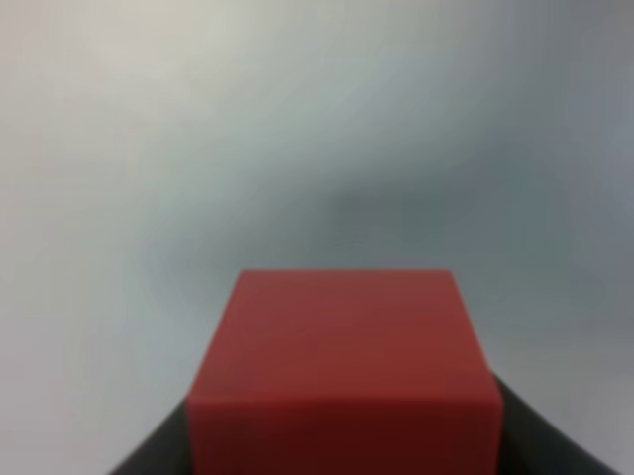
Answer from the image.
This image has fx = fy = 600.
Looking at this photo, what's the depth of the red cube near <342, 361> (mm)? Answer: 93 mm
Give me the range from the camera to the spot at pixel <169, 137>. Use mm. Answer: 145 mm
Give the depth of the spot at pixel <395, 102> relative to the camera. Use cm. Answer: 14.2 cm
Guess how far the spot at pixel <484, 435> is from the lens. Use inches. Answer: 3.4 in
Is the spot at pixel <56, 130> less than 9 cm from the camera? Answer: no
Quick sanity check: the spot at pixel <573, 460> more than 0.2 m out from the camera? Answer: no
